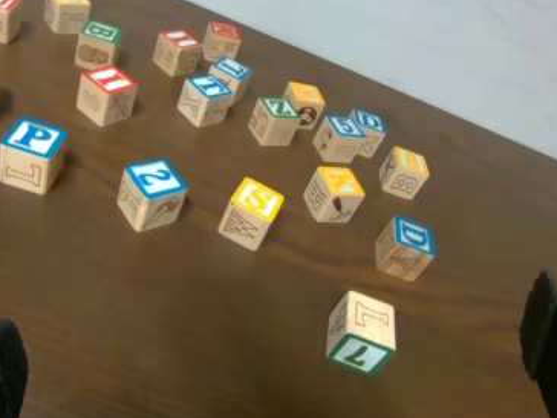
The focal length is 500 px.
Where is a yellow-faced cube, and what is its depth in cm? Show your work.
Position in the image: (406, 172)
Edges: (394, 193), (414, 153)
Apparent size = sqrt((414 - 394)^2 + (193 - 153)^2) = 45 px
Physical size ≈ 3.8 cm
Distance = focal length * physical size / apparent size = 500 * 3.8 / 45 = 42.2 cm
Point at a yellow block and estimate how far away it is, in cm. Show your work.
Position in the image: (256, 198)
Edges: (238, 189), (278, 209)
Apparent size = sqrt((278 - 238)^2 + (209 - 189)^2) = 45 px
Physical size ≈ 2.9 cm
Distance = focal length * physical size / apparent size = 500 * 2.9 / 45 = 32.2 cm
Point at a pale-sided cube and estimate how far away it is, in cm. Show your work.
Position in the image: (153, 187)
Edges: (119, 201), (185, 188)
Apparent size = sqrt((185 - 119)^2 + (201 - 188)^2) = 67 px
Physical size ≈ 4.3 cm
Distance = focal length * physical size / apparent size = 500 * 4.3 / 67 = 32.1 cm
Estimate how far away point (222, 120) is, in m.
0.431
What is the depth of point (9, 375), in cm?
8.9
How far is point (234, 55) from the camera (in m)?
0.503
